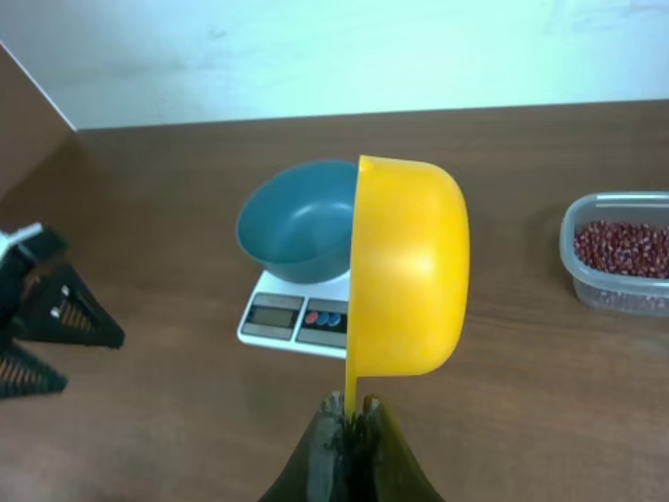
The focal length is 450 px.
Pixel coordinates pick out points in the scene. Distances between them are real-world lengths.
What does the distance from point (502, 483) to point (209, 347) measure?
0.355 meters

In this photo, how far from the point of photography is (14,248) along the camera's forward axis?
0.380 metres

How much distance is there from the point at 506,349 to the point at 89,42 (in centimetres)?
94.9

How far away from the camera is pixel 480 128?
0.700 meters

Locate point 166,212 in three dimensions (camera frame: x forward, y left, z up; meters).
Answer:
(0.784, 0.284, 0.065)

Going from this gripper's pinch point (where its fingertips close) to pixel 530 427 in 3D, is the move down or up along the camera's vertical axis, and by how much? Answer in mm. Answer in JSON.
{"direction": "down", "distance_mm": 123}

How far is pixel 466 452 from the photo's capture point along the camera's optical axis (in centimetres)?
39.5

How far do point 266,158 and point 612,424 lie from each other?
2.121 feet

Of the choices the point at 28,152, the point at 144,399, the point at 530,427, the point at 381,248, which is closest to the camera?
the point at 381,248

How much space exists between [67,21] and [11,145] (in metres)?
0.305

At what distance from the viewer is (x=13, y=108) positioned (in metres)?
1.007

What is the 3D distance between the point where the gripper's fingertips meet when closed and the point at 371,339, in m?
0.017

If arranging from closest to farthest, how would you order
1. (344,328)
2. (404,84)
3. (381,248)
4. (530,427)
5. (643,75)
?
(381,248) → (530,427) → (344,328) → (643,75) → (404,84)

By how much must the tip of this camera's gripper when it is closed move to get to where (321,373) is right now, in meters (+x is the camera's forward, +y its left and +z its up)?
(0.396, 0.019, -0.097)

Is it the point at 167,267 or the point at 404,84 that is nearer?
the point at 167,267

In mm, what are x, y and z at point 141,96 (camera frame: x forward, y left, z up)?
(975, 407, 326)

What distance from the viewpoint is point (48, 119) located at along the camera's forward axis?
1079mm

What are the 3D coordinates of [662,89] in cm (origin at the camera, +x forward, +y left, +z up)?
(62.3, -47.5, 23.3)

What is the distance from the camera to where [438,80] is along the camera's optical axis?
727 mm

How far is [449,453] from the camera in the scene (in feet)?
1.308

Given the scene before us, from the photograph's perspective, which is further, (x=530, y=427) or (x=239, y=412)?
(x=239, y=412)

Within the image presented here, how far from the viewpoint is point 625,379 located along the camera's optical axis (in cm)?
39.5

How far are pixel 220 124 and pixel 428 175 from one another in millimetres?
907

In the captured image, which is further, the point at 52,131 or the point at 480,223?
the point at 52,131

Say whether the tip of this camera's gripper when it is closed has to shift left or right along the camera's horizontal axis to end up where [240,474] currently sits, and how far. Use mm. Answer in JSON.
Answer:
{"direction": "left", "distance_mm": 95}

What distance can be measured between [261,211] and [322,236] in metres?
0.083

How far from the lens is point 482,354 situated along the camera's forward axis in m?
0.451
